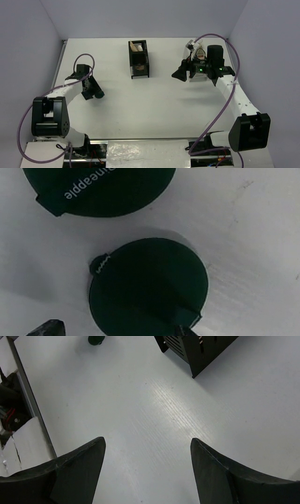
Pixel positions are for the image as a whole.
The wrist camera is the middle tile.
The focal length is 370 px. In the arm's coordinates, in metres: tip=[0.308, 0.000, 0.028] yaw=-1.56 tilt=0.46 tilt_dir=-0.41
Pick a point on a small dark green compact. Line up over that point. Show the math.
Small dark green compact: pixel (150, 290)
Spot straight below the gripper: (110, 314)
Error right in the image ≈ 0.017 m
Error up in the image ≈ 0.010 m
Image right, in the arm's axes = (cos(yaw), sin(yaw)) = (cos(-1.56), sin(-1.56)) = (0.011, -1.000)
Image up, in the arm's axes = (-sin(yaw), cos(yaw)) = (1.000, 0.011)
Move = error right × image right + error up × image up = 0.017 × (0.011, -1.000) + 0.010 × (1.000, 0.011) = (0.010, -0.017) m
Target = tip + move = (0.308, 0.000) + (0.010, -0.017) = (0.318, -0.017) m
Distance to move = √(0.010² + (-0.017)²) = 0.01972 m
Lined up to begin with (within 0.02 m)? 0.01972 < 0.02, so yes
